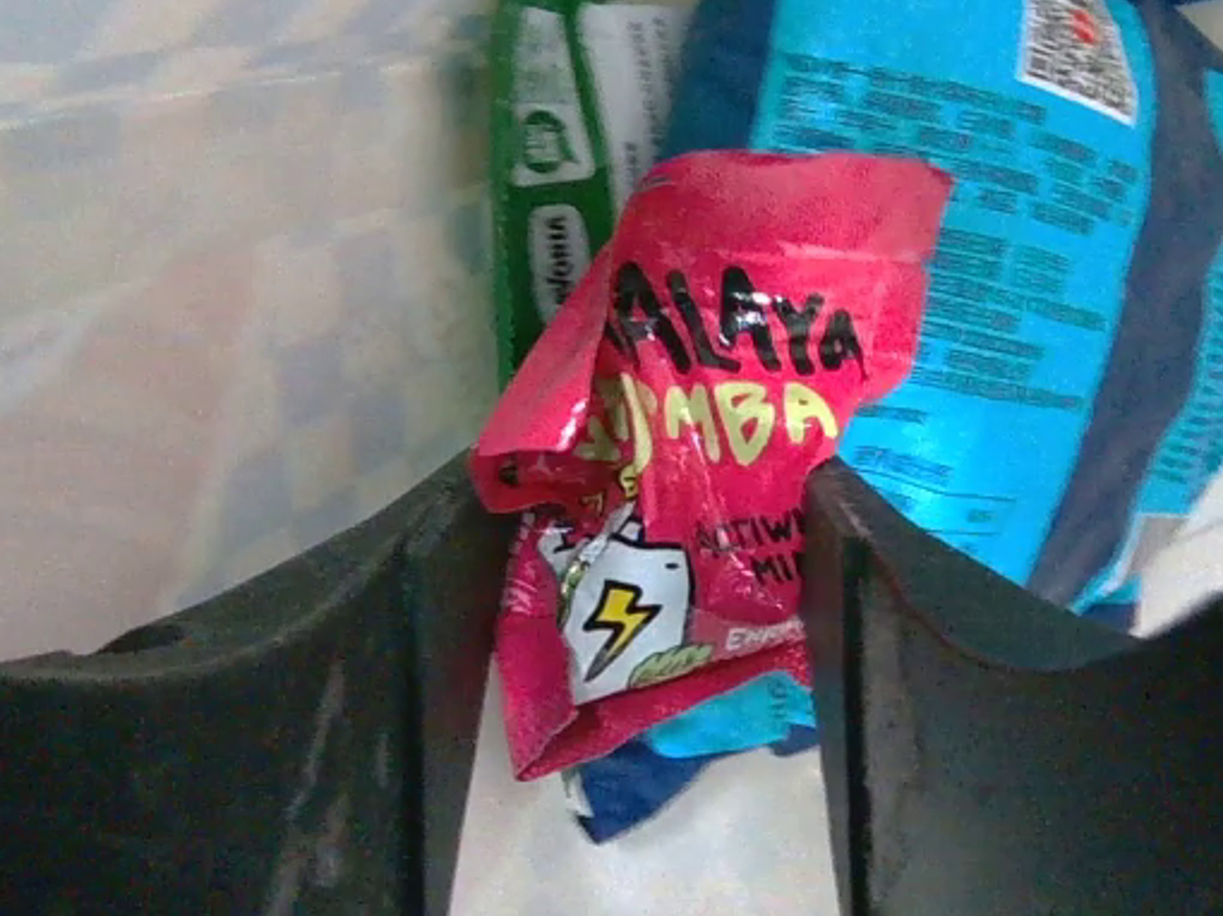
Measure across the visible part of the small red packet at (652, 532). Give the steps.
Real size ≈ 8.6 cm
Endpoints: (576, 763), (777, 155)
Size in pixels = √((777 − 576)² + (763 − 155)²) = 640 px
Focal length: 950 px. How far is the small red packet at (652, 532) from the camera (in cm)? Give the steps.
Distance = focal length × real size ÷ size in pixels = 950 × 8.6 ÷ 640 = 12.8 cm
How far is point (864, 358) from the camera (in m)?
0.122
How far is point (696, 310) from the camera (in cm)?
11.8
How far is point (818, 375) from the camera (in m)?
0.121
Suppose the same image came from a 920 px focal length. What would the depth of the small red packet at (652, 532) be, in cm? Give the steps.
Distance = focal length × real size ÷ size in pixels = 920 × 8.6 ÷ 640 = 12.4 cm
